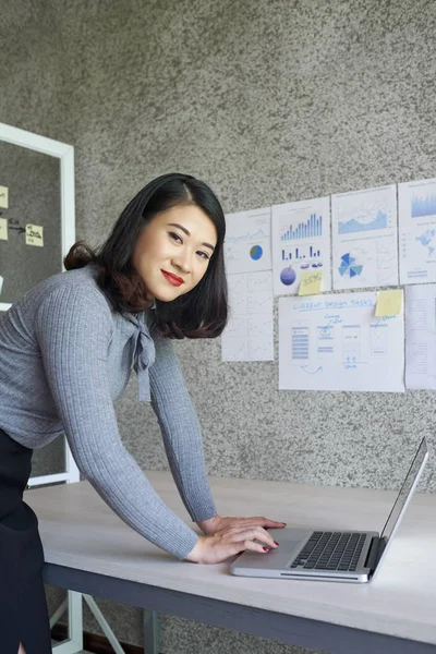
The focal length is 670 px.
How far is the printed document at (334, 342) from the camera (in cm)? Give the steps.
Opposite edges: (278, 342), (404, 342)
Actual size ≈ 34.1 cm
Size in the image = 404 - 278 = 126 px
Depth = focal length * actual size / size in the image = 670 * 34.1 / 126 = 181.3 cm
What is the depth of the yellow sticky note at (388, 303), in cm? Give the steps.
Opposite edges: (375, 303), (402, 303)
Actual size ≈ 6.9 cm
Size in the image = 402 - 375 = 27 px
Depth = focal length * actual size / size in the image = 670 * 6.9 / 27 = 171.2 cm
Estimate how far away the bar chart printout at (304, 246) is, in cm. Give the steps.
Opposite edges: (294, 202), (296, 294)
Actual size ≈ 25.9 cm
Size in the image = sqrt((296 - 294)^2 + (294 - 202)^2) = 92 px
Depth = focal length * actual size / size in the image = 670 * 25.9 / 92 = 188.6 cm
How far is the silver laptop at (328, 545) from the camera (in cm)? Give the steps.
Opposite edges: (231, 574), (427, 455)
Actual size ≈ 35.7 cm
Size in the image = sqrt((427 - 231)^2 + (574 - 455)^2) = 229 px
Depth = focal length * actual size / size in the image = 670 * 35.7 / 229 = 104.4 cm
